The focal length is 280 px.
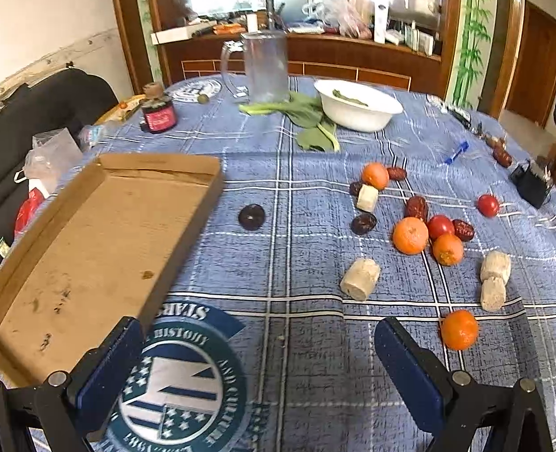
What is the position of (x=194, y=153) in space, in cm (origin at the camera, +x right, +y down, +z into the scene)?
(-12.2, -10.8, 38.1)

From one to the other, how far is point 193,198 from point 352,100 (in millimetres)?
326

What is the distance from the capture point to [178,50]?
39.76 inches

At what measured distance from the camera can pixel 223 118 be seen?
0.457 meters

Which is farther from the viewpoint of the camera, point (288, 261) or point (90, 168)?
point (90, 168)

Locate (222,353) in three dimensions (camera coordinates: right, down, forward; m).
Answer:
(-0.041, 0.096, 0.187)

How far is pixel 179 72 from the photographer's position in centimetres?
110.4

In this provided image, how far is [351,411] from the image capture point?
15.5 centimetres

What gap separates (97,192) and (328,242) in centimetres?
31.5

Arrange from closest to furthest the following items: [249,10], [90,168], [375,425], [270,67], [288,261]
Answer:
[375,425] < [288,261] < [90,168] < [270,67] < [249,10]

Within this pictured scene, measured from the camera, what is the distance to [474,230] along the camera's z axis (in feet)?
0.887

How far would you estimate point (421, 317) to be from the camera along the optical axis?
20.4cm

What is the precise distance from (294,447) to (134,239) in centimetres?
24.5

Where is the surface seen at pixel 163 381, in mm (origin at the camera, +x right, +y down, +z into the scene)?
(-84, 116, 168)

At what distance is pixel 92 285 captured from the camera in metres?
0.219

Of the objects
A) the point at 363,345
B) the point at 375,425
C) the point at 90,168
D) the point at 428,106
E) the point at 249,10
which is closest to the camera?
the point at 375,425

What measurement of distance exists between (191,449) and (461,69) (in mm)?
1326

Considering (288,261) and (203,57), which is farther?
(203,57)

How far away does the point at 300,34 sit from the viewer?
31.90 inches

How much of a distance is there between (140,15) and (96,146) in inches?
48.38

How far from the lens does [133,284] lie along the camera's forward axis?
0.224 meters

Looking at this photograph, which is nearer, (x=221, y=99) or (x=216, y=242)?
(x=216, y=242)

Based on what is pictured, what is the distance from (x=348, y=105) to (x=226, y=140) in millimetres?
192
